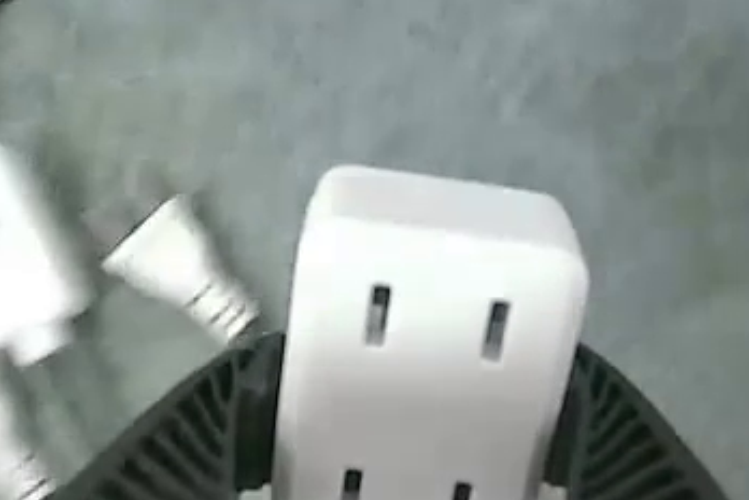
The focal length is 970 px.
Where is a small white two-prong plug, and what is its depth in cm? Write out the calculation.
Pixel: (160, 248)
Edges: (125, 205), (215, 339)
Apparent size = sqrt((215 - 125)^2 + (339 - 205)^2) = 161 px
Real size ≈ 4.6 cm
Distance = focal length * real size / apparent size = 970 * 4.6 / 161 = 27.7 cm
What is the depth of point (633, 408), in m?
0.110
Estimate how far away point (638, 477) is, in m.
0.099
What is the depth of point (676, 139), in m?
0.269
